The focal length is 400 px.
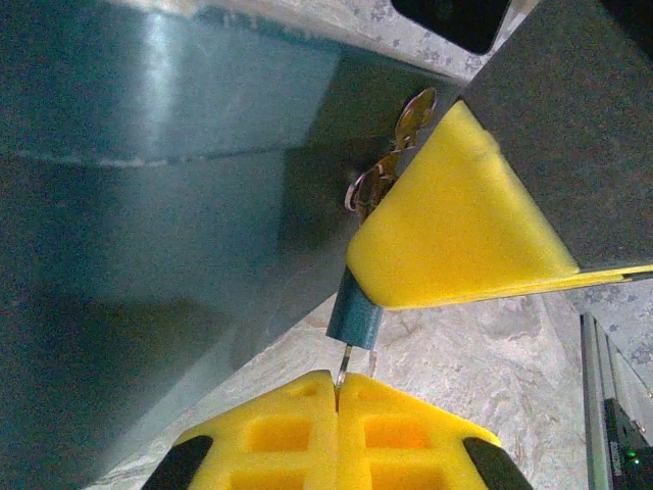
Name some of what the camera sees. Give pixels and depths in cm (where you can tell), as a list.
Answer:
- thin pale key [345,363]
- tiny dark-blue padlock [355,311]: 9.2 cm

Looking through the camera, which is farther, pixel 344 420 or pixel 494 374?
pixel 494 374

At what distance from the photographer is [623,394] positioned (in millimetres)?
514

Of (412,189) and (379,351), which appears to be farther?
(379,351)

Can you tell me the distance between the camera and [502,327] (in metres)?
0.360

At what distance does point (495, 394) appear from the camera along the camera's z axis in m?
0.286

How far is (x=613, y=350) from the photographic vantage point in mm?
603

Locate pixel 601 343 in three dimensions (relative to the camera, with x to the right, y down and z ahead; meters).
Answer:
(0.395, 0.143, 0.579)

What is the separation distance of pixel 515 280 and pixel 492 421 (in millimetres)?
241

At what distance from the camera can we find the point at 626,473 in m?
0.350

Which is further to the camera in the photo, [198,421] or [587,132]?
[198,421]

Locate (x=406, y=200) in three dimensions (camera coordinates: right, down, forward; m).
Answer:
(0.014, -0.009, 0.077)

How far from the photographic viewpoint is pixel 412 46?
2.163ft

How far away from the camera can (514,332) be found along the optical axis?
37.3 cm

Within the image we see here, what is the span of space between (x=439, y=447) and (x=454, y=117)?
53 millimetres

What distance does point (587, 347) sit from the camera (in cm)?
51.3

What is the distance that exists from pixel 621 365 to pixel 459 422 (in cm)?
67.7
